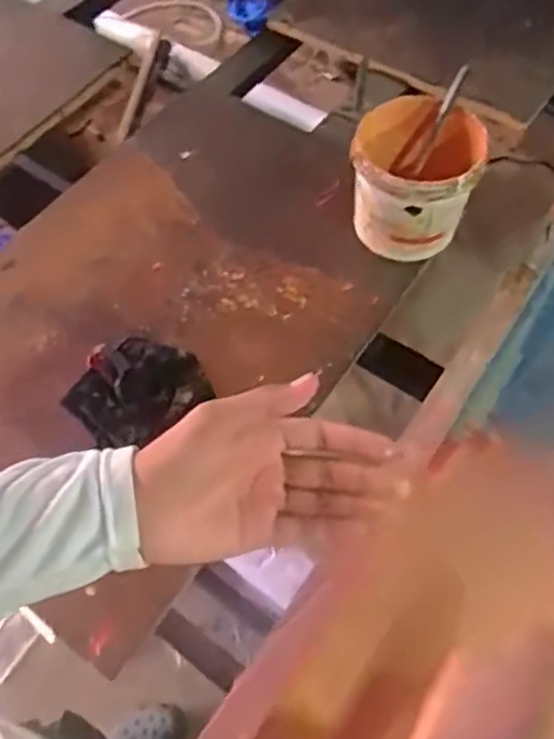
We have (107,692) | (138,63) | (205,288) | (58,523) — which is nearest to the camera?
(58,523)

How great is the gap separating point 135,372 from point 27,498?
0.264 metres

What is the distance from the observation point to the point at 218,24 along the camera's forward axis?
8.447 ft

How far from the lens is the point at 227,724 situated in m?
0.507

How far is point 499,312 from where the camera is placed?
0.681 meters

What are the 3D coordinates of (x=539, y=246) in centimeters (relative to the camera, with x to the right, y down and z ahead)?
(27.4, -12.9, 73.5)

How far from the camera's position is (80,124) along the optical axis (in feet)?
7.397

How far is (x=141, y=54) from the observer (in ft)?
7.561

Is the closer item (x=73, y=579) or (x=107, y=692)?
(x=73, y=579)

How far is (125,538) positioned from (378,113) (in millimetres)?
504

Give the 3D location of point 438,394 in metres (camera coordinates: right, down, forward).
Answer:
(0.145, 0.022, 0.642)

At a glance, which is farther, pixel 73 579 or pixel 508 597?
pixel 508 597

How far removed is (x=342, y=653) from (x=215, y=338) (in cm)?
33.9

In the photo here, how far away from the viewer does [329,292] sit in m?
0.747

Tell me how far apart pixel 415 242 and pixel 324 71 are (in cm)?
200.8

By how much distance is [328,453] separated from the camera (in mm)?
434

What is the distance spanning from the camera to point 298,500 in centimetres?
44.1

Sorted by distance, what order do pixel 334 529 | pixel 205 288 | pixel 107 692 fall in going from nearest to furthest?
pixel 334 529
pixel 205 288
pixel 107 692

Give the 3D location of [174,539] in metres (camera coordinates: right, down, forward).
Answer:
(-0.059, 0.096, 0.402)

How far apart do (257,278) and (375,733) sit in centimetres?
43.4

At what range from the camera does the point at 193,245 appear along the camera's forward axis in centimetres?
77.4

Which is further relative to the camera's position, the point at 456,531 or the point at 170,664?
the point at 170,664

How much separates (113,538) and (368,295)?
0.440 metres
